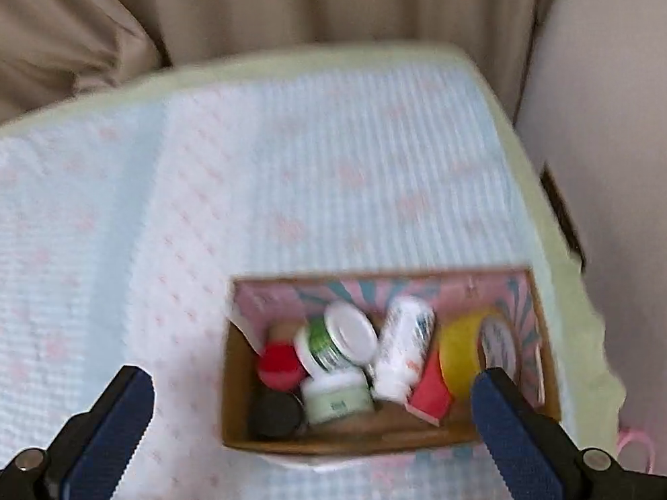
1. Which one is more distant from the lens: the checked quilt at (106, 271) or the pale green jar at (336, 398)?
the checked quilt
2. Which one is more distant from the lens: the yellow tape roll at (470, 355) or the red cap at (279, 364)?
the red cap
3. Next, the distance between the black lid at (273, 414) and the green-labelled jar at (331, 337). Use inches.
roughly 3.9 inches
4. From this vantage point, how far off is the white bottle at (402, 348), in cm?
roughly 39.9 centimeters
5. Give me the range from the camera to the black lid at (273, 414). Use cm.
roughly 39.5 centimeters
